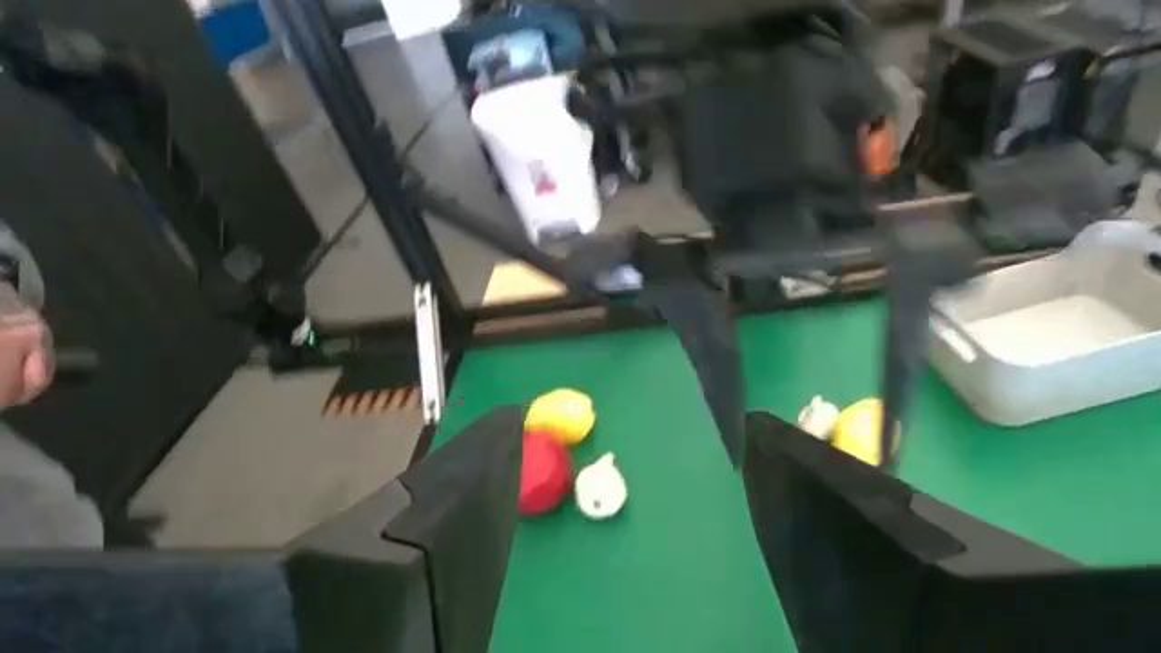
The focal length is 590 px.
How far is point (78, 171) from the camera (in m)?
1.985
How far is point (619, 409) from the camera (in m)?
0.600
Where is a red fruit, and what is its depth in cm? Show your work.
Pixel: (546, 468)
Endpoints: (543, 511), (548, 435)
Size in pixels = √((548 − 543)² + (511 − 435)²) = 76 px
True size ≈ 6.4 cm
Distance = focal length × true size / size in pixels = 590 × 6.4 / 76 = 49.7 cm
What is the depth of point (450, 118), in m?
3.945
